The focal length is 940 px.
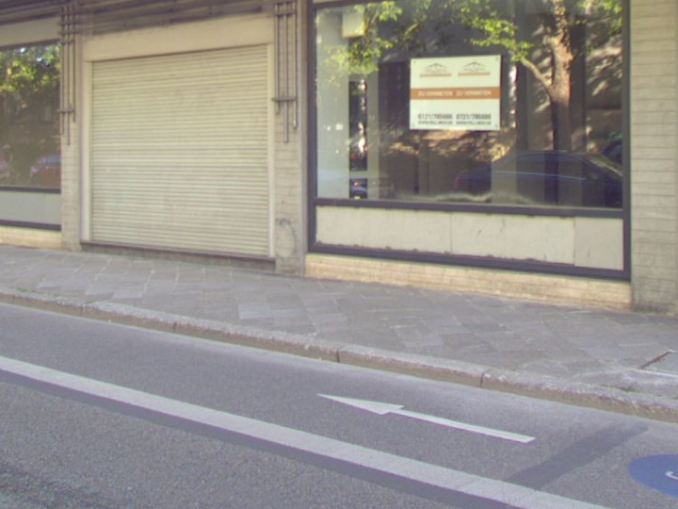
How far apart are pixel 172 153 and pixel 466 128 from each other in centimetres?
413

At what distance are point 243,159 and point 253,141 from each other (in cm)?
27

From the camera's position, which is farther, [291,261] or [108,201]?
[108,201]

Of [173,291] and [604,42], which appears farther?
[604,42]

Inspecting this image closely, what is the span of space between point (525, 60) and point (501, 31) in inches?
23.7

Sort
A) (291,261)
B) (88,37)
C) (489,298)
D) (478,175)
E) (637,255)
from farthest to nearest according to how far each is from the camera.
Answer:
(478,175) → (88,37) → (291,261) → (489,298) → (637,255)

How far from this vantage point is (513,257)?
9.09 metres

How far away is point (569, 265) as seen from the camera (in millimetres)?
8766

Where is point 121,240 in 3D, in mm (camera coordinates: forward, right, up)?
(12468, -2932, 170)

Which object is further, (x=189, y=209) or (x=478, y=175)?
(x=478, y=175)

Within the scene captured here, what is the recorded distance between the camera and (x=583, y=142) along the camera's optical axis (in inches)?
649

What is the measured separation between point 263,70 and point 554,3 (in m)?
3.28

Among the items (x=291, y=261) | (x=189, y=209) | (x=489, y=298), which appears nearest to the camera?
(x=489, y=298)

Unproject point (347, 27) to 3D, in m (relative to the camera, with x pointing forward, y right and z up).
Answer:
(10.34, 0.09, 2.45)

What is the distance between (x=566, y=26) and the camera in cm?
1508

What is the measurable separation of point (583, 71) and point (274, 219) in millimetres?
7993

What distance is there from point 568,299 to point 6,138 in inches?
615

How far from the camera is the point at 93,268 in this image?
1162 centimetres

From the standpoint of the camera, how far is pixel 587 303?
28.4 ft

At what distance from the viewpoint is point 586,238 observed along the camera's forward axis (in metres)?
8.62

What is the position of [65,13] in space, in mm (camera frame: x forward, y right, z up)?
(12580, -3823, 3248)

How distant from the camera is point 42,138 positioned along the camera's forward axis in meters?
21.5

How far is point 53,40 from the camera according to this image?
512 inches
